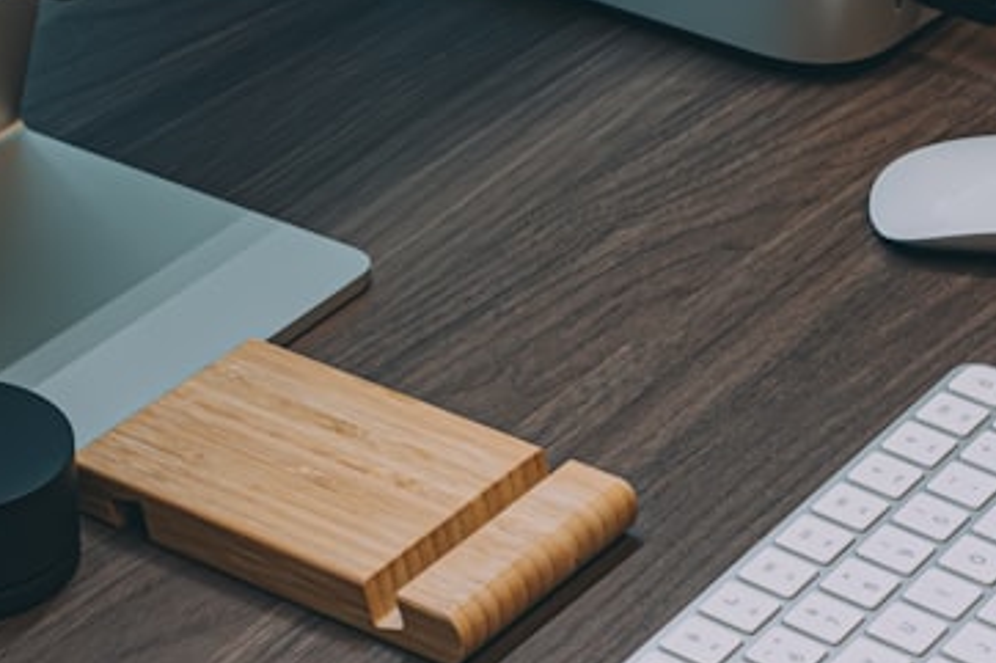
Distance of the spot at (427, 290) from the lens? 1.49 metres
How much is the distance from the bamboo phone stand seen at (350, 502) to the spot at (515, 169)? 0.21 metres
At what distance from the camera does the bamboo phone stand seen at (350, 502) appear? 1.37 metres
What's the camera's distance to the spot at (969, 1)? 1.62 metres
